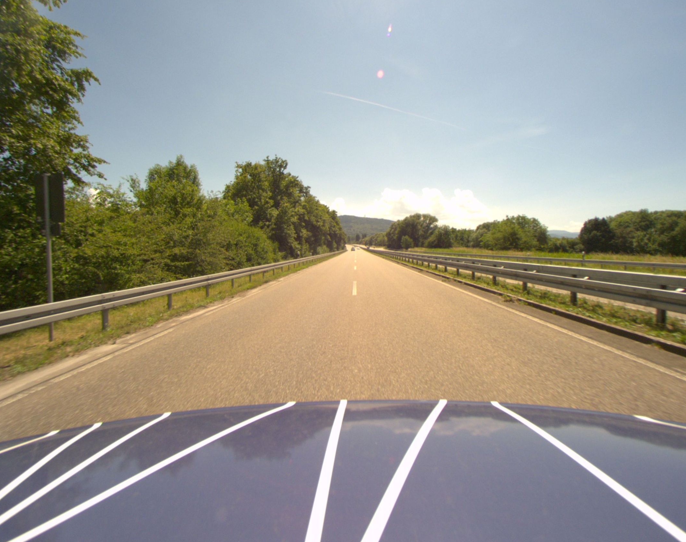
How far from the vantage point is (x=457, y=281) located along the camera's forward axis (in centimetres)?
1238

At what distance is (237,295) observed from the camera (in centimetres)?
1082

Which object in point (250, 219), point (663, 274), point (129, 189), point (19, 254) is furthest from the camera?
point (250, 219)

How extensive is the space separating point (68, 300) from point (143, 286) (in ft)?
7.19

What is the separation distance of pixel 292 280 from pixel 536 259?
31248 millimetres

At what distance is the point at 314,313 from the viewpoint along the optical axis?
769 centimetres

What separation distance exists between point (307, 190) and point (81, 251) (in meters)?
37.4

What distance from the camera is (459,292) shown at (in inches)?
396

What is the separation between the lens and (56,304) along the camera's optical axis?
7713mm

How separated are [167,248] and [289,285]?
5298 millimetres

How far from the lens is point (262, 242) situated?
824 inches

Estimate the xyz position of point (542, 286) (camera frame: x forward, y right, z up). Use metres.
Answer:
(7.59, 5.13, -0.39)

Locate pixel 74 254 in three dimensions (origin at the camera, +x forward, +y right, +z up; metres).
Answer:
(7.75, -7.09, 0.45)

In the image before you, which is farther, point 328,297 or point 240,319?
point 328,297

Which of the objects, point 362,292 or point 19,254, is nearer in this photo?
point 19,254

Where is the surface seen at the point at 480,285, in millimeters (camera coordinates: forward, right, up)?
(10518, 4889, -504)

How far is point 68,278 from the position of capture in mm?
7677

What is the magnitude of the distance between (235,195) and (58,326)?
30.0 m

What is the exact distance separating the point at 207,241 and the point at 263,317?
9.23 meters

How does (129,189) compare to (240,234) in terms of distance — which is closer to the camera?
(129,189)

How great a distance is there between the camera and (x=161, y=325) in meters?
6.75

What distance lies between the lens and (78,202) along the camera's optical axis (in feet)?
25.2

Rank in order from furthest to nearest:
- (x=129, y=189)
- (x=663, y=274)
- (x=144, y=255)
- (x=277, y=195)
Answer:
(x=277, y=195) > (x=663, y=274) > (x=129, y=189) > (x=144, y=255)
